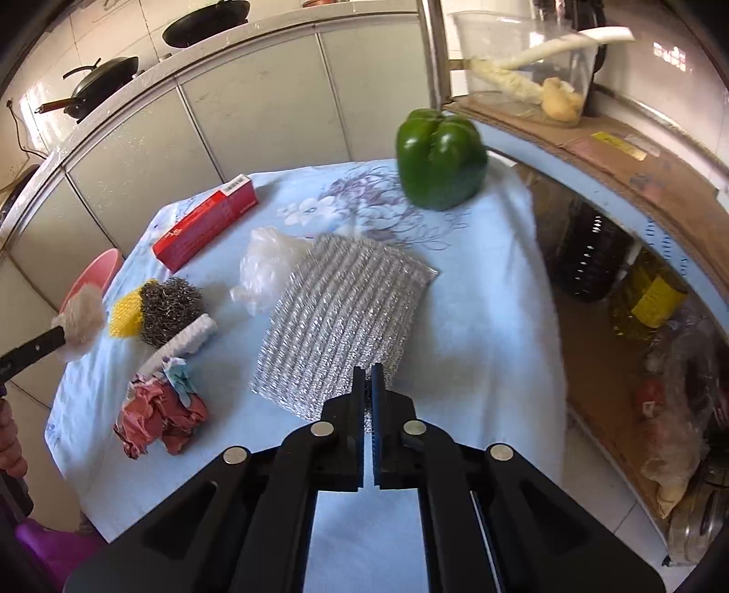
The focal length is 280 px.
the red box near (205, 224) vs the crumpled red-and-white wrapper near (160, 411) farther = red box
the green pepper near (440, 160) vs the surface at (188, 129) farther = surface at (188, 129)
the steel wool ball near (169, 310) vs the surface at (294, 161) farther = surface at (294, 161)
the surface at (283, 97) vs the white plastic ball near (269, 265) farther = surface at (283, 97)
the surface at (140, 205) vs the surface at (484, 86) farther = surface at (140, 205)
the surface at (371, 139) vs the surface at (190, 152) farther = surface at (371, 139)
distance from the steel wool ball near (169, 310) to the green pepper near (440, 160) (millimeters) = 244
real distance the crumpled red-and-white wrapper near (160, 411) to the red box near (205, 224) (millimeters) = 208
